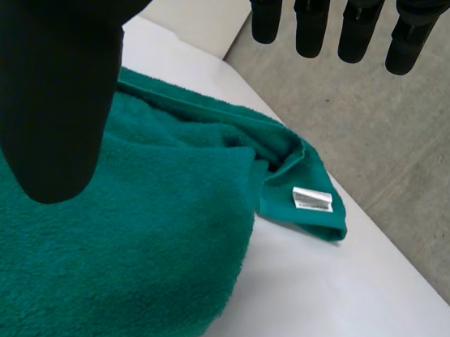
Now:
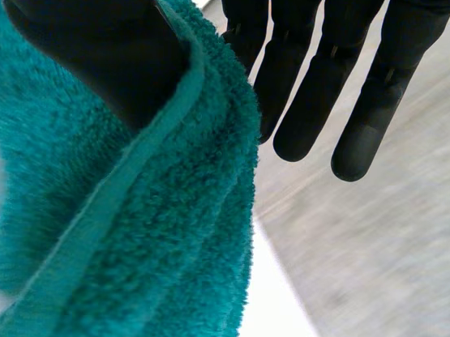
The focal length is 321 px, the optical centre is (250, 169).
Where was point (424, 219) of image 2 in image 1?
out of view
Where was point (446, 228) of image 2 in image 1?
out of view
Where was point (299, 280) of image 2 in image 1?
[442, 272]
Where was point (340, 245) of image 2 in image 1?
out of view
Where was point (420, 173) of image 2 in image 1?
out of view
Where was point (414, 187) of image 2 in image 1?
out of view
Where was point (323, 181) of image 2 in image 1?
[443, 146]
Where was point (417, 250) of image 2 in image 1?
out of view
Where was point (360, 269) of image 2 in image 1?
out of view
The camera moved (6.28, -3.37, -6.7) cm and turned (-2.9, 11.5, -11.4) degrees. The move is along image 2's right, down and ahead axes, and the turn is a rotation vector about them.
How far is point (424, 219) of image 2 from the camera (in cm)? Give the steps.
Same point in image 1: out of view, so can't triangulate
Estimated depth ≈ 51.0 cm
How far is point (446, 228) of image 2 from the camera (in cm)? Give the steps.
Same point in image 1: out of view, so can't triangulate
Estimated depth ≈ 49.2 cm
